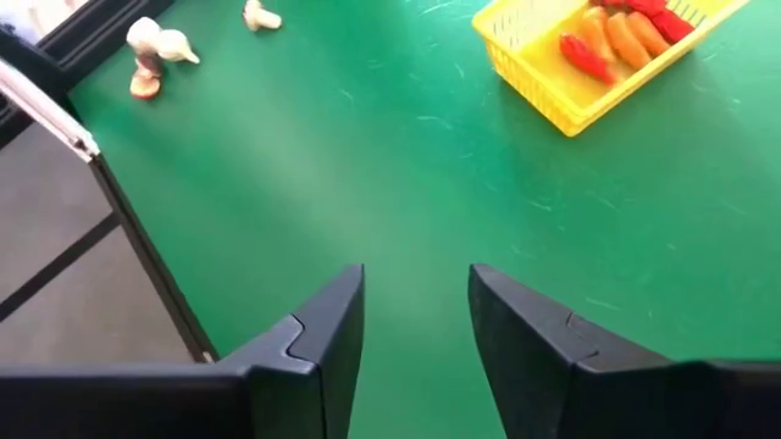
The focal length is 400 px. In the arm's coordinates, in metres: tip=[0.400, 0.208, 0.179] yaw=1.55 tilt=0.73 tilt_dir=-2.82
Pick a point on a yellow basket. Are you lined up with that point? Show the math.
Yellow basket: at (550, 90)
Going straight down, the gripper lands at: (479, 325)
Error right in the picture ≈ 0.060 m
Error up in the picture ≈ 0.145 m
Picture right, in the arm's axes = (cos(yaw), sin(yaw)) = (cos(1.55), sin(1.55)) = (0.021, 1.000)
Picture up, in the arm's axes = (-sin(yaw), cos(yaw)) = (-1.000, 0.021)
Move = error right × picture right + error up × picture up = 0.060 × (0.021, 1.000) + 0.145 × (-1.000, 0.021) = (-0.144, 0.063) m
Target = tip + move = (0.400, 0.208) + (-0.144, 0.063) = (0.256, 0.271) m
Distance to move = √((-0.144)² + 0.063²) = 0.157 m
Lined up (within 0.02 m)? 0.157 ≥ 0.02, so no
